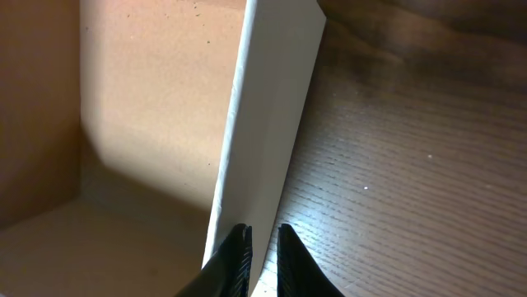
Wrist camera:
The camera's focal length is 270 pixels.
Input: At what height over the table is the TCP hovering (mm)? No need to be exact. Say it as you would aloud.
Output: eighty-three millimetres
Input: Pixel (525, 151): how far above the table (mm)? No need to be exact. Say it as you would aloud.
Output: zero millimetres
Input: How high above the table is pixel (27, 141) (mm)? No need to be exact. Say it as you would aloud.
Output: forty millimetres
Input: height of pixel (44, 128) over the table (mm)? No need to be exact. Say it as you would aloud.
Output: twenty-nine millimetres
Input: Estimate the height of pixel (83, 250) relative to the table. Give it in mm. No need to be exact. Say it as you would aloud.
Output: forty-eight millimetres
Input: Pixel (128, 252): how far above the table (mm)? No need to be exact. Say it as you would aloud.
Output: thirty-two millimetres
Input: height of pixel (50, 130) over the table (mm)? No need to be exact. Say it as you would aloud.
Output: twenty-five millimetres
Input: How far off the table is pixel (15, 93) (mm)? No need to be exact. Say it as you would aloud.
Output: forty-four millimetres
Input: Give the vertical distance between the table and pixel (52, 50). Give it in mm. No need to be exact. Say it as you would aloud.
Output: nineteen millimetres
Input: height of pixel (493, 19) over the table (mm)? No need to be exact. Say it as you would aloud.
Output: zero millimetres
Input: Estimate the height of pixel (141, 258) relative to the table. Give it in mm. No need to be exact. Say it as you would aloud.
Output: thirty-two millimetres
